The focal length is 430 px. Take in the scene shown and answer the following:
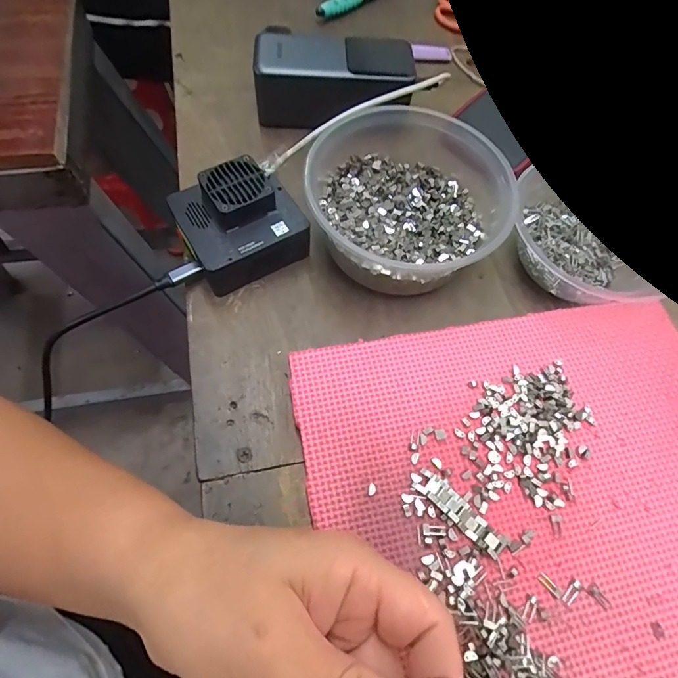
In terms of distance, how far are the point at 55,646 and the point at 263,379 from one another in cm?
22.4

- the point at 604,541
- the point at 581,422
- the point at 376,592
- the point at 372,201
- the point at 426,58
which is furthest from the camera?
the point at 426,58

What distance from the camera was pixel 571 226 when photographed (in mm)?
316

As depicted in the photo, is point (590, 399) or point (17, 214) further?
point (17, 214)

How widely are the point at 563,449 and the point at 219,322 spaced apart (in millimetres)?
230

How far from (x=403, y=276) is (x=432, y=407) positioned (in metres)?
0.085

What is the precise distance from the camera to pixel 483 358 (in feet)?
0.905

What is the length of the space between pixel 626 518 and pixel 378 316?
0.623 feet

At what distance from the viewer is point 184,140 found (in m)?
0.368

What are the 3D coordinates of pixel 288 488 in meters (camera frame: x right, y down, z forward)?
(-0.029, 0.087, 0.247)

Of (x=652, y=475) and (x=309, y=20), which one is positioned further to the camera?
(x=309, y=20)

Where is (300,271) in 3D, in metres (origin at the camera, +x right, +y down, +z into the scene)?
(-0.028, -0.050, 0.316)

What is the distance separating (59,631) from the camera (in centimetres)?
29.8

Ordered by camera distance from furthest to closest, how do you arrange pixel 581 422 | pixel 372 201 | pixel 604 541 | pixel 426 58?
pixel 426 58 → pixel 372 201 → pixel 581 422 → pixel 604 541

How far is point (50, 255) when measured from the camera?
54.3 centimetres

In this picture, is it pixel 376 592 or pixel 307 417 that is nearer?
pixel 376 592

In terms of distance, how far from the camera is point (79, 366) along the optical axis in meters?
0.974

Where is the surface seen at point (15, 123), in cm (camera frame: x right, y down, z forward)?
(-31.2, -20.8, 41.1)

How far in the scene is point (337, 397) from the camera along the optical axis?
25.9 cm

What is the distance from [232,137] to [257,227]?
138 millimetres

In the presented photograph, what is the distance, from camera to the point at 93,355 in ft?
3.191

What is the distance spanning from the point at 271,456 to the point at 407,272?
142 mm

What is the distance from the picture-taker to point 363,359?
272 millimetres
